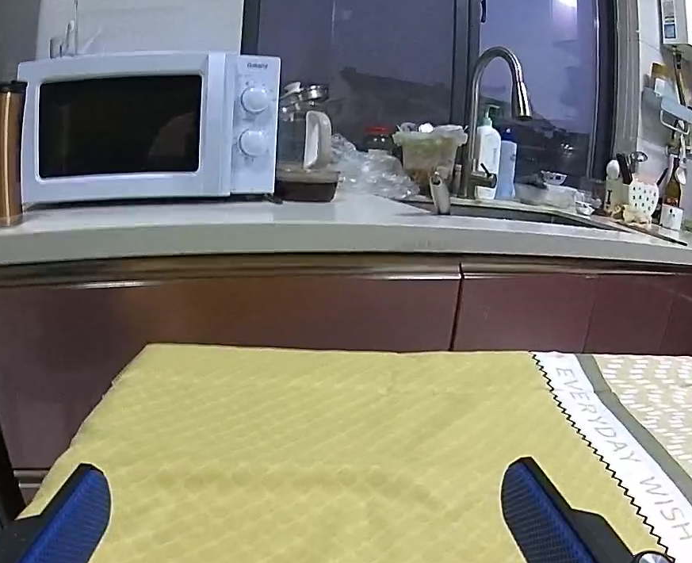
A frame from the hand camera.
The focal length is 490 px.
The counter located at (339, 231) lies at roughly 0.670 metres from the camera.
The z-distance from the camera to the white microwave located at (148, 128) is 0.722 metres.
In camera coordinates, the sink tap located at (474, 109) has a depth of 1.233 metres.
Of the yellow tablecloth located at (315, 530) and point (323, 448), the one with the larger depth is point (323, 448).
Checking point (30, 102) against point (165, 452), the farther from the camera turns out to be point (30, 102).
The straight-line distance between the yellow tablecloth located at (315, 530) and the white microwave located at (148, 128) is 0.699 metres.
